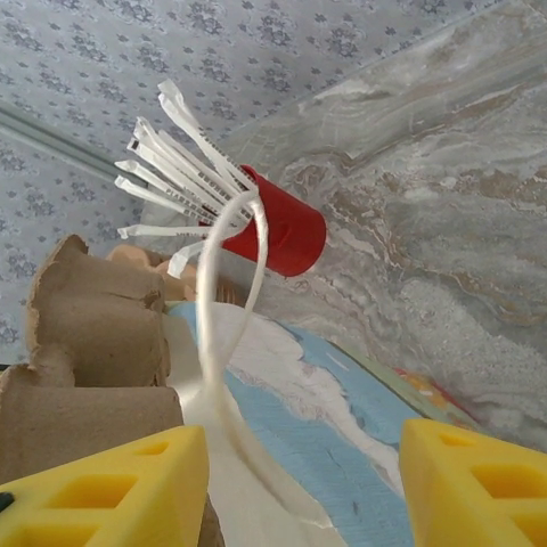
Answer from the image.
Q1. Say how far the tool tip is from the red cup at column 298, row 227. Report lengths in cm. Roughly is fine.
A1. 41 cm

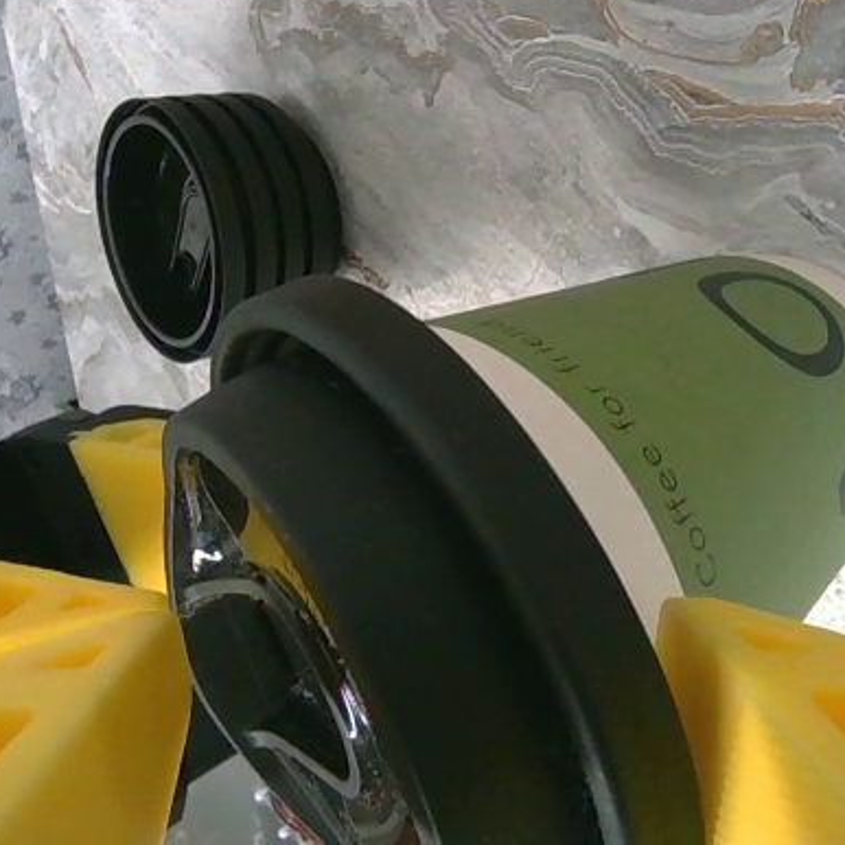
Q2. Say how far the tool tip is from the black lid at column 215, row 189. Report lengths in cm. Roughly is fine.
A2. 19 cm

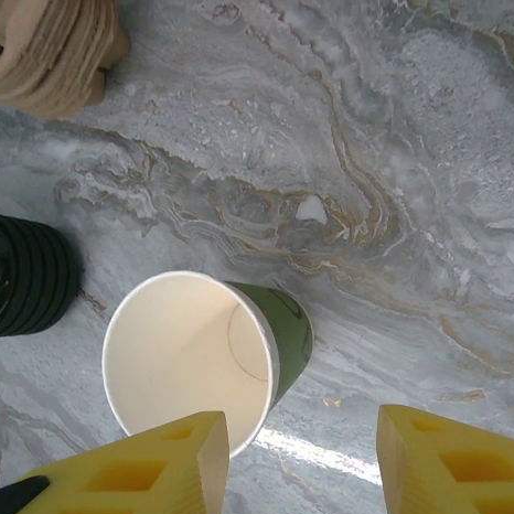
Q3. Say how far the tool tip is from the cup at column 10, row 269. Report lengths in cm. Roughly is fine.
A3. 28 cm

